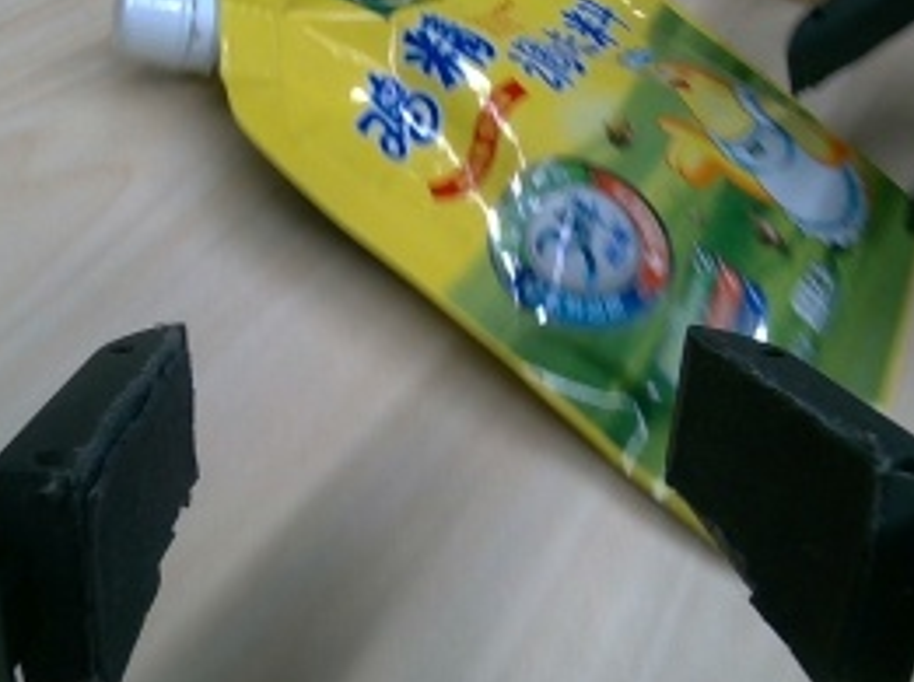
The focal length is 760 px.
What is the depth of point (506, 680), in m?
0.142
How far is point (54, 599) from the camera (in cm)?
6.8
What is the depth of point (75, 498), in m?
0.066
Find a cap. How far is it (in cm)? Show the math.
Pixel: (162, 36)
Opposite edges: (118, 11), (214, 27)
Apparent span = sqrt((214 - 118)^2 + (27 - 11)^2) = 97 px
True span ≈ 2.2 cm
Depth = focal length * true span / apparent span = 760 * 2.2 / 97 = 17.2 cm
